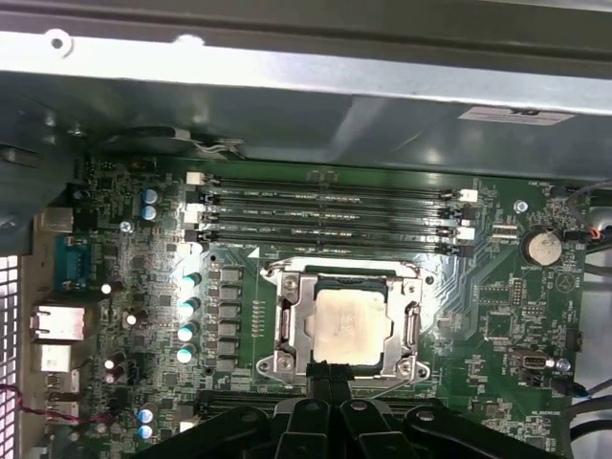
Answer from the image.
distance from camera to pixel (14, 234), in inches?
From the lens, pixel (14, 234) is about 6.9in away.
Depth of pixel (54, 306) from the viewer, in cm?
The distance between the lens and pixel (54, 306) is 18.9cm.
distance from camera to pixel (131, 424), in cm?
From the lens, pixel (131, 424) is about 22.3cm away.
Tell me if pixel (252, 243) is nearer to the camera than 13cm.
no
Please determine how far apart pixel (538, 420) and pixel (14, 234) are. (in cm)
The real-world distance between pixel (538, 420) and pixel (14, 234) is approximately 31.1cm.
